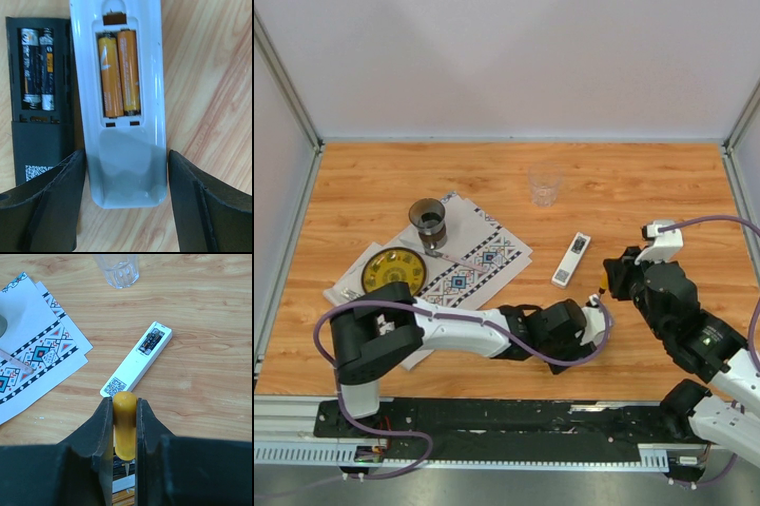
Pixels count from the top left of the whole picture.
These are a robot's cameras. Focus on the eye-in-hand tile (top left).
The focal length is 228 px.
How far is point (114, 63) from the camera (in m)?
0.120
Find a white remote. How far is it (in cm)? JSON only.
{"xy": [127, 173], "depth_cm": 13.2}
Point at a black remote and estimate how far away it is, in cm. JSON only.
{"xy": [41, 141], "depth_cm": 13.7}
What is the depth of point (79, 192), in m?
0.127
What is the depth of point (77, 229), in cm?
16.5
